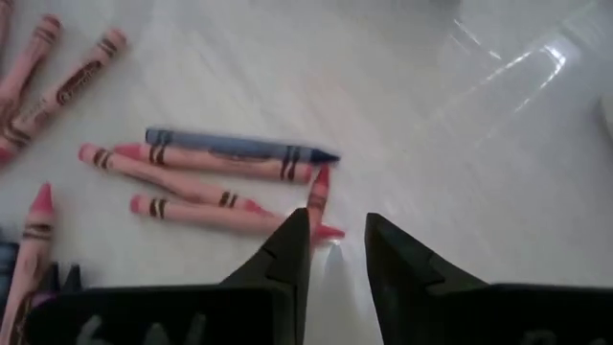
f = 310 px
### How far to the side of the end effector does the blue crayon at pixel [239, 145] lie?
4.7 centimeters left, approximately.

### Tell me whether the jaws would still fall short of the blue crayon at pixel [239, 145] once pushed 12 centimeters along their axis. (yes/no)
no

